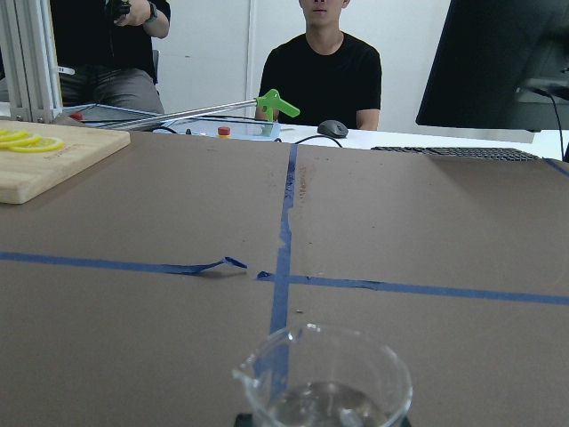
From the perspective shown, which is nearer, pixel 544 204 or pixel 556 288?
pixel 556 288

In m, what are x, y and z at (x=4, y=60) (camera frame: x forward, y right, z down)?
(0.593, -0.408, -0.221)

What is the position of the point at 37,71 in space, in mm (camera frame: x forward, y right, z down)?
(598, -362, -205)

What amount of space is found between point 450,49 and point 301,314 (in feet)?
1.853

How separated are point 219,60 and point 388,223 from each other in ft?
7.463

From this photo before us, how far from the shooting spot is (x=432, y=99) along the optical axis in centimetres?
68.3

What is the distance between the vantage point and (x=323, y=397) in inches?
7.24

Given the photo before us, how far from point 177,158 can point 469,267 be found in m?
0.376

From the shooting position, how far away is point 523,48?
0.680 meters

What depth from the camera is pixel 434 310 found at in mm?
270

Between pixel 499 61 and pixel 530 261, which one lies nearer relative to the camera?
pixel 530 261

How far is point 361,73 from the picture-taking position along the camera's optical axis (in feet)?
5.025

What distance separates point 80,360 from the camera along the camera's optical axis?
20.7 cm

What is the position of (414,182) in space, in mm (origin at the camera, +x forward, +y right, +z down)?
(522, 164, -37)

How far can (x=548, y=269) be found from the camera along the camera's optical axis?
0.337m

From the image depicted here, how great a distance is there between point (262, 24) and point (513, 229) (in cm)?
224.3

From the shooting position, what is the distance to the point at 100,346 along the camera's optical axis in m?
0.217

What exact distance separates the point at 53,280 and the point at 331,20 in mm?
1476

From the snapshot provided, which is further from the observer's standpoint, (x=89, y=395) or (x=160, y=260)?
(x=160, y=260)

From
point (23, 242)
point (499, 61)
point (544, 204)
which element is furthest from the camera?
point (499, 61)

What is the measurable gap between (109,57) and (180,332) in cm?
159.3

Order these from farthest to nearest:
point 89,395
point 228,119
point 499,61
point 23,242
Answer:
point 228,119 → point 499,61 → point 23,242 → point 89,395

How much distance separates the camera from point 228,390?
196mm
